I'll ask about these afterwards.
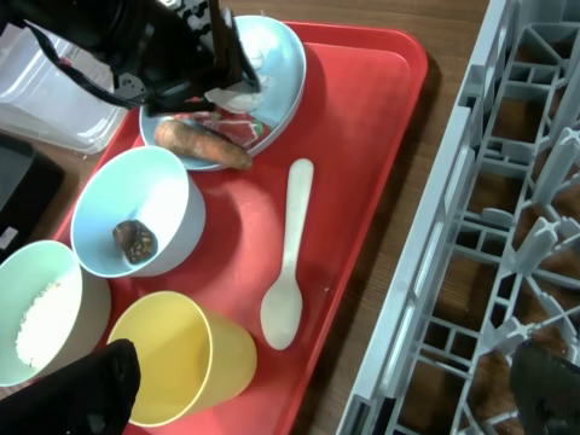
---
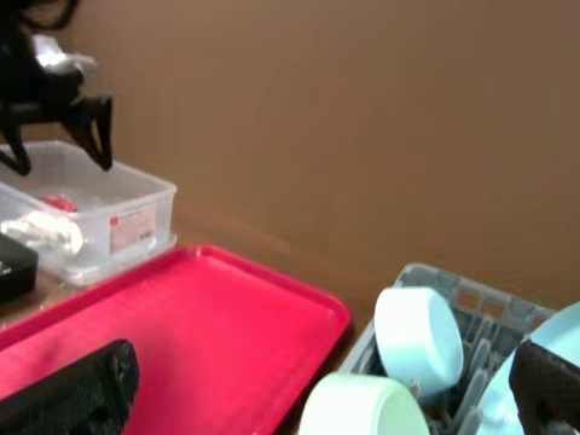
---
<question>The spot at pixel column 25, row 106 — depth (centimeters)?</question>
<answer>Approximately 36.7 cm.</answer>
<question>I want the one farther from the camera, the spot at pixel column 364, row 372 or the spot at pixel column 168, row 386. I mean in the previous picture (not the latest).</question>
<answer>The spot at pixel column 168, row 386.</answer>
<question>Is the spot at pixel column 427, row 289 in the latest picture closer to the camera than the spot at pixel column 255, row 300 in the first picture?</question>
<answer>No.</answer>
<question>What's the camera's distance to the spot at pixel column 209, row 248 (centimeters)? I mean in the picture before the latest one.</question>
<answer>Approximately 35.4 cm.</answer>
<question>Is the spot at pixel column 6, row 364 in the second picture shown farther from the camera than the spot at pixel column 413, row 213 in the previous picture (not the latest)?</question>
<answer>Yes.</answer>
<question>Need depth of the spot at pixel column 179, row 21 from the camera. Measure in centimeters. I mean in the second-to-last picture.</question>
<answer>Approximately 28.7 cm.</answer>
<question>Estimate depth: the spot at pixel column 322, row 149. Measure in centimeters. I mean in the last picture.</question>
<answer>Approximately 66.4 cm.</answer>
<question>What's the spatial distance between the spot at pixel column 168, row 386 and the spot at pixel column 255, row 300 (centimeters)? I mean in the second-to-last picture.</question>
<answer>Approximately 8.6 cm.</answer>
